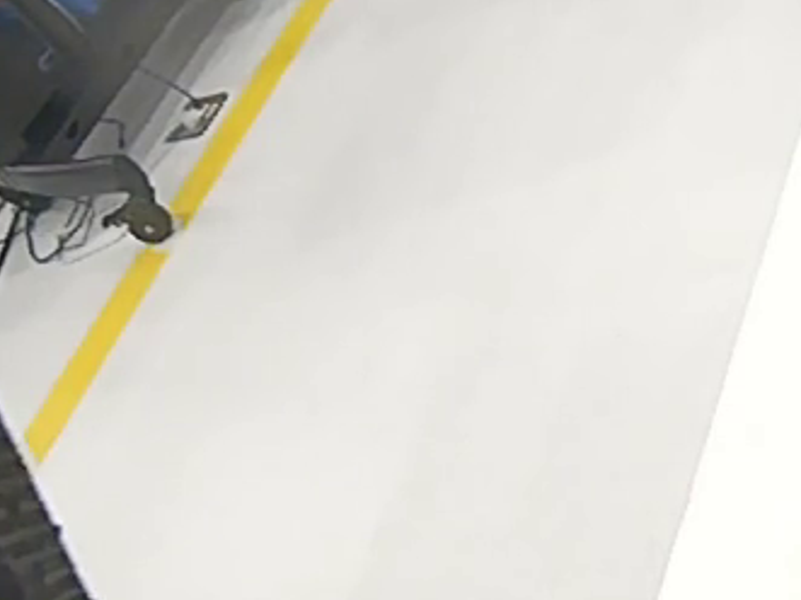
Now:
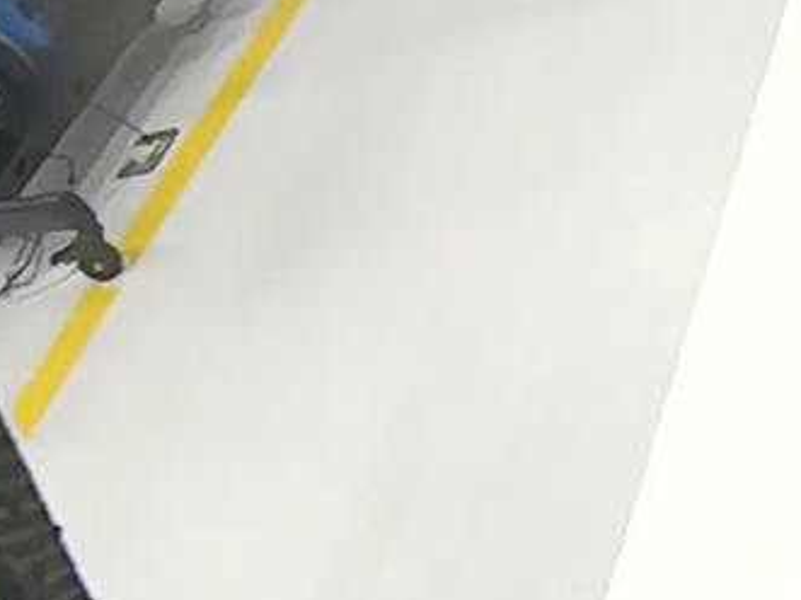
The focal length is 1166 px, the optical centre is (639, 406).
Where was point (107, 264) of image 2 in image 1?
[158, 227]
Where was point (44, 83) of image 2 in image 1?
[95, 48]
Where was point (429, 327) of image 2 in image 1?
[477, 290]
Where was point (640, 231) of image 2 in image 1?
[688, 195]
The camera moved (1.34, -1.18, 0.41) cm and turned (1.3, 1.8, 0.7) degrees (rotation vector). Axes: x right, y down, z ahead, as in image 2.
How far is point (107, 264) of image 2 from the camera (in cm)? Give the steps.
Same point in image 1: (158, 227)
Lens distortion: small
Without the rotation = (158, 227) rotated by (-1.3, -1.8, -0.7) degrees = (114, 258)
Disparity in x = 114 - 107 = 7 px, too small to triangulate
Depth ≈ 200.4 cm
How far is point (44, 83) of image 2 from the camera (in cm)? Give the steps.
Same point in image 1: (95, 48)
Lens distortion: too large to triangulate
Depth ≈ 228.3 cm
